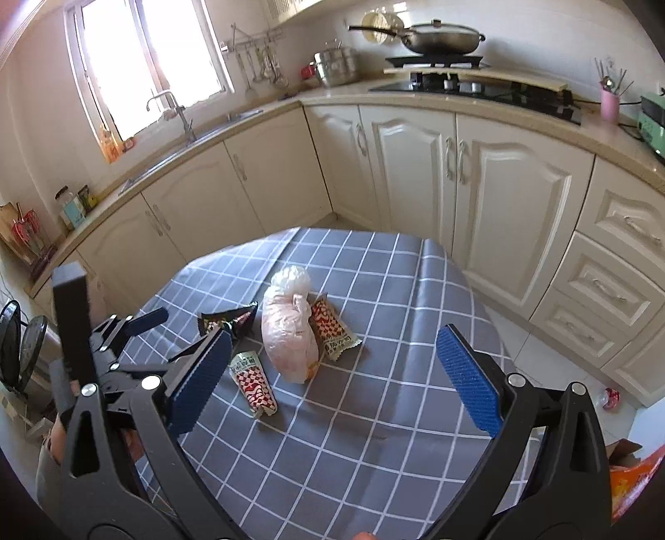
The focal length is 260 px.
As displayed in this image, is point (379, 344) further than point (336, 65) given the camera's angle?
No

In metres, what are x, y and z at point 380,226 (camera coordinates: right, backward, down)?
(0.229, -1.261, -0.151)

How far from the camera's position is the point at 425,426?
0.525 feet

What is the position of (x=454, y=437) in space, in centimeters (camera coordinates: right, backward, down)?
(9.2, -14.6, 14.0)

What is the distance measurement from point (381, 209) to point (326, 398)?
1.05 metres

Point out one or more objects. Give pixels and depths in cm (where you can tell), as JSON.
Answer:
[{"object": "black wrapper", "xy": [229, 320], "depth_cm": 28.0}, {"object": "sink", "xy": [195, 133], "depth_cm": 128.6}, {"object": "orange bag", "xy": [632, 478]}, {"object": "cloth", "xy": [374, 416], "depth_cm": 17.9}, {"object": "checked wrapper", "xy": [254, 384], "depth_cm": 21.3}]

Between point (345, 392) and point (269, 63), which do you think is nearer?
point (345, 392)

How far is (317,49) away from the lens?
56.09 inches

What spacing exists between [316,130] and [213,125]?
0.72 metres

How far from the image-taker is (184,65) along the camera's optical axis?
3.700ft

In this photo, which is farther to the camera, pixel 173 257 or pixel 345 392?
pixel 173 257

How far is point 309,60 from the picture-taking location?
1.47 m

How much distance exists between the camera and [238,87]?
133.9 cm

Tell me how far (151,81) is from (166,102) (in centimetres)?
24.3

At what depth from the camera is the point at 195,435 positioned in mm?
186

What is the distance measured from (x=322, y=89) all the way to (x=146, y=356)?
58.72 inches

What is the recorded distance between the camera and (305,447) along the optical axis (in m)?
0.17

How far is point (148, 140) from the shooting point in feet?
3.74
